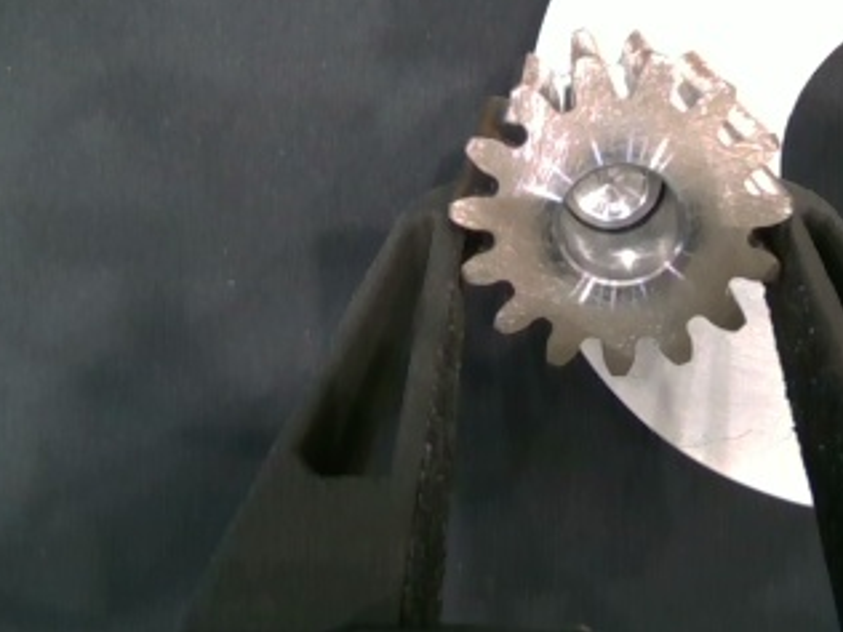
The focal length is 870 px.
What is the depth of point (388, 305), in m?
0.097
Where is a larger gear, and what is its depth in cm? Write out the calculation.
Location: (638, 193)
Edge pixels: (548, 322), (710, 71)
Size in the image = √((710 − 548)² + (322 − 71)²) = 299 px
Actual size ≈ 3.8 cm
Depth = focal length × actual size / size in the image = 870 × 3.8 / 299 = 11.1 cm
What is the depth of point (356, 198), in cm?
16.3
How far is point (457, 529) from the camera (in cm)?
18.3
